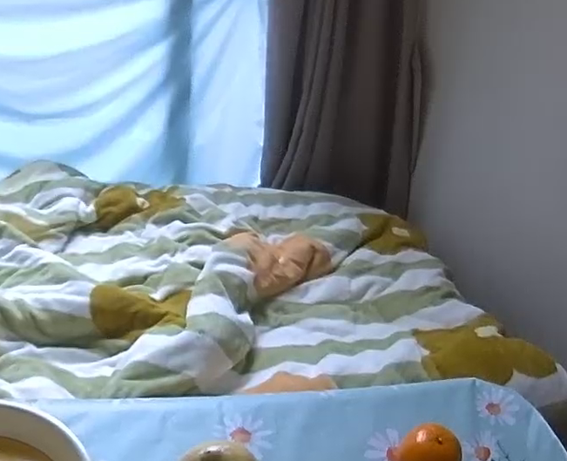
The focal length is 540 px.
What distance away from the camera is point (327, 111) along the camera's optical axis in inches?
60.51

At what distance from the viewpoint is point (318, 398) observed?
50.9 cm

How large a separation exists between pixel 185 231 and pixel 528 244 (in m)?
0.766

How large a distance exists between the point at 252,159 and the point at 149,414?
135.3cm

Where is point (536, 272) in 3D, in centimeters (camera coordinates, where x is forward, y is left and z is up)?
(108.7, -56.3, -6.3)

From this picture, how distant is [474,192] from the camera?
1.302 metres

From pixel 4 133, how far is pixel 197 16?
2.209 ft

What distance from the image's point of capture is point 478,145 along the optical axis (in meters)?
1.278

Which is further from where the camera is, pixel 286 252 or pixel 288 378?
pixel 286 252

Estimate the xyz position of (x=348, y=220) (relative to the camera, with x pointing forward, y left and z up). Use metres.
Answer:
(1.317, -0.161, 0.027)

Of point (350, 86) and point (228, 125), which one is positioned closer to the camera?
point (350, 86)

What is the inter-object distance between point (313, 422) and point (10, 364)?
0.488 metres

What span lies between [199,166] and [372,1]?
750 mm

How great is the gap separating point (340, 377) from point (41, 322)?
1.564 ft

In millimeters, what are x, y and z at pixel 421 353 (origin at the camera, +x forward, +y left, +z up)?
(814, -223, -180)

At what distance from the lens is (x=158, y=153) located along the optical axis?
1.625 metres

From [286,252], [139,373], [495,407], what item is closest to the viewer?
[495,407]

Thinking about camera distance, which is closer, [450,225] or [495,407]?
[495,407]

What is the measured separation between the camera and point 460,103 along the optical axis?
4.390 feet

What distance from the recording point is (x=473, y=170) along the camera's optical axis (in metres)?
1.304

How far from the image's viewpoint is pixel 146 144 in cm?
160.1

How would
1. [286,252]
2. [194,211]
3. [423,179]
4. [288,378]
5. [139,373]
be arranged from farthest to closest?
1. [423,179]
2. [194,211]
3. [286,252]
4. [288,378]
5. [139,373]

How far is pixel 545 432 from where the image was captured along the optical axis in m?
0.483
